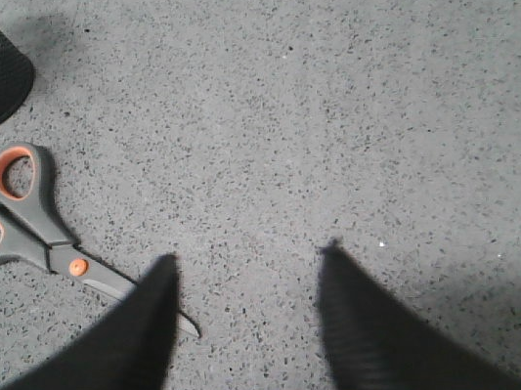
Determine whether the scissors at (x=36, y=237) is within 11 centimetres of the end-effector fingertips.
no

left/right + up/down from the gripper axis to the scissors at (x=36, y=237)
left by 12.9 centimetres, down by 7.7 centimetres

